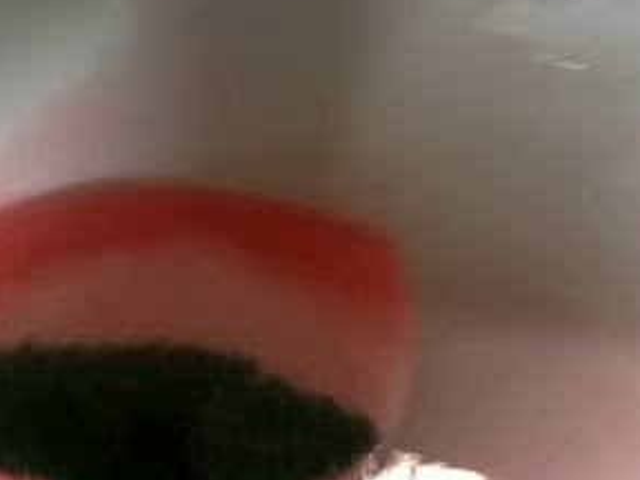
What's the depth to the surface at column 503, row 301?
9.0 cm
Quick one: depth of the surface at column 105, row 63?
8.2 cm
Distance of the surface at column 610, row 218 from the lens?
8.8 cm
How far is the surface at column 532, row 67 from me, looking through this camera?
8.3 cm
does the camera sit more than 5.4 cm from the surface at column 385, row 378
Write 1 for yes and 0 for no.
1
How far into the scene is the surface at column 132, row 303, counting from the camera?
8.1 cm
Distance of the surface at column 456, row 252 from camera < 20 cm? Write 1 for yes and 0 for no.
1
